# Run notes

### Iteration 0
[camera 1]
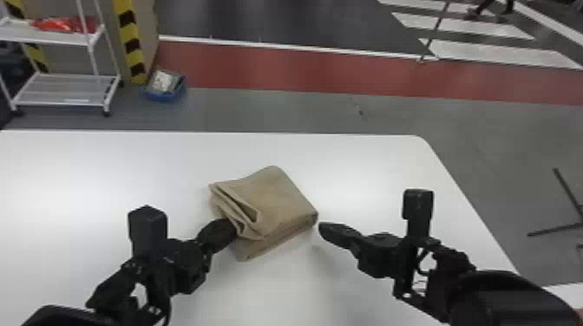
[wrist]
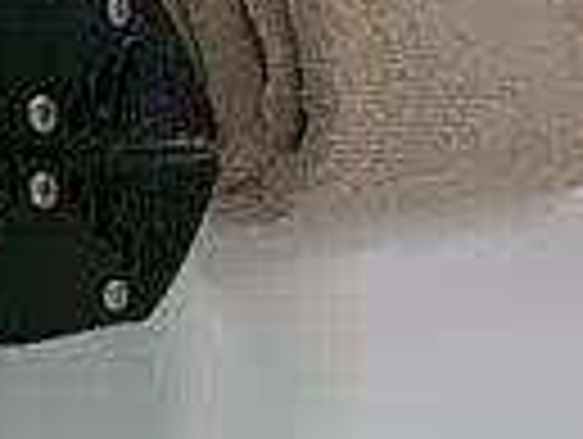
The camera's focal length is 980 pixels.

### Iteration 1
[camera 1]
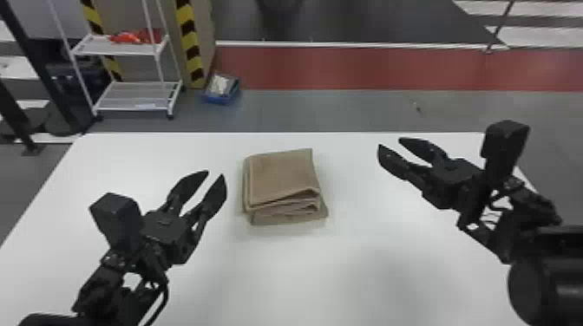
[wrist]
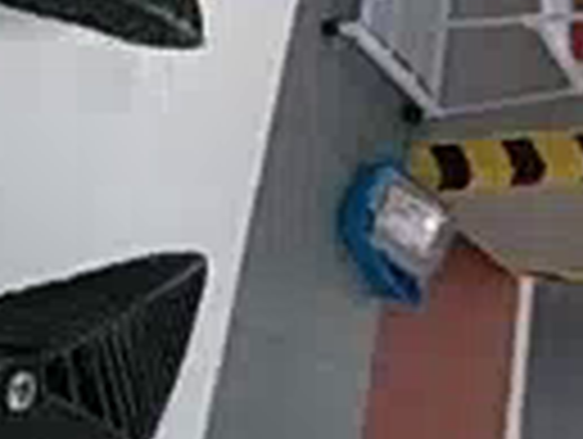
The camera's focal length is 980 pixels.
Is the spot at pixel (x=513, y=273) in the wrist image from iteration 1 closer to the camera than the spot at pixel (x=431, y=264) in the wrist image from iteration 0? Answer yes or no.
no
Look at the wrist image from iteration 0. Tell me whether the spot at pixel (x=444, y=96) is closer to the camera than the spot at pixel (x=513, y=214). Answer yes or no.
yes
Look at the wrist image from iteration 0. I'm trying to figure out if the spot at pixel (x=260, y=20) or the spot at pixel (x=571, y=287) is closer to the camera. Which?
the spot at pixel (x=260, y=20)
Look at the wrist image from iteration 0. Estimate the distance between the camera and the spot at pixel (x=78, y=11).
18.7 cm
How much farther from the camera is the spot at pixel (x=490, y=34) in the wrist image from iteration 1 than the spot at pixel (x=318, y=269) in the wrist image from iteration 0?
209.0 cm
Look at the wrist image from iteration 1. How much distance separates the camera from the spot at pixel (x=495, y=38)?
235.1 cm
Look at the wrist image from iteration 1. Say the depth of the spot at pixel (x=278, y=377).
198.7 cm
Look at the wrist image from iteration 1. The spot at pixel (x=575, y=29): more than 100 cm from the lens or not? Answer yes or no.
yes
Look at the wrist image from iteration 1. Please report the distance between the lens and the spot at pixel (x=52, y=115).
41.2 cm
